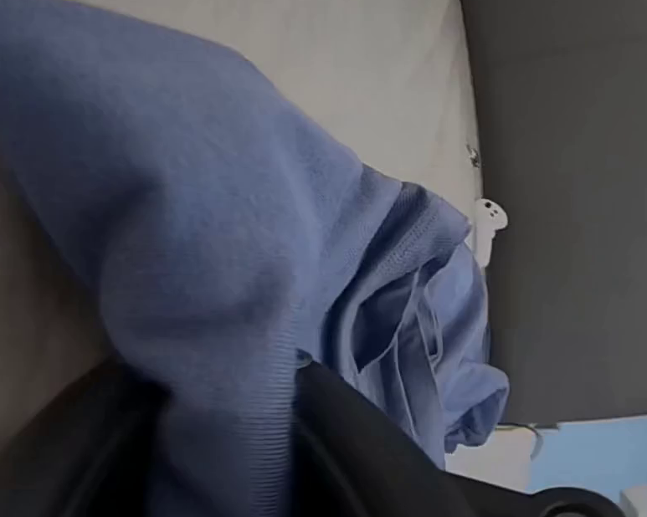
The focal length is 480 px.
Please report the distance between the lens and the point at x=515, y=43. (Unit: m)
0.974
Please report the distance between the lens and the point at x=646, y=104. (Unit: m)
0.831
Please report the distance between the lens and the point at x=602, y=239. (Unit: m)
0.861
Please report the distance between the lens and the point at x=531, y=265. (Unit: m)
0.930
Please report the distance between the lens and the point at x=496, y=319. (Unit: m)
0.950
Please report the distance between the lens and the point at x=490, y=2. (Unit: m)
1.011
